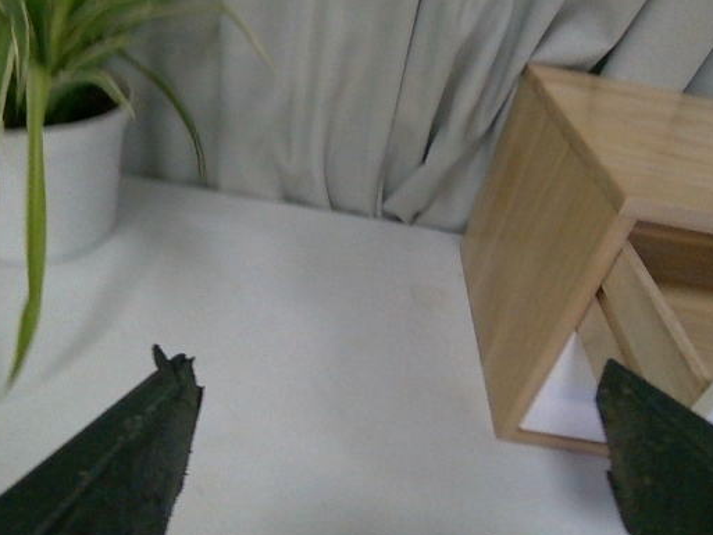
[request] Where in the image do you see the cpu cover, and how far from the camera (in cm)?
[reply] I'd need a view that shows the cpu cover, and this one doesn't.
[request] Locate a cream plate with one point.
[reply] This photo doesn't show any cream plate.
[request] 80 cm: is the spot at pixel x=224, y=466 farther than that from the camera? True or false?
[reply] False.
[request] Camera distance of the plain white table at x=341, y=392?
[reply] 42.7 cm.
